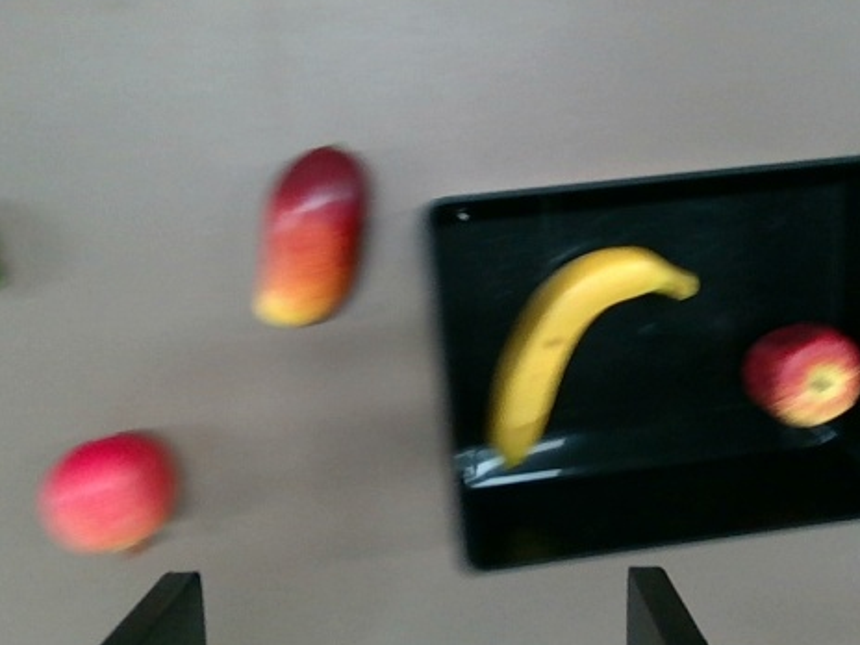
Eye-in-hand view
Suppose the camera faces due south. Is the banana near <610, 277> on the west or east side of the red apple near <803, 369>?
east
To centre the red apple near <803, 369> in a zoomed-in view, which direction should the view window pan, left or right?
right
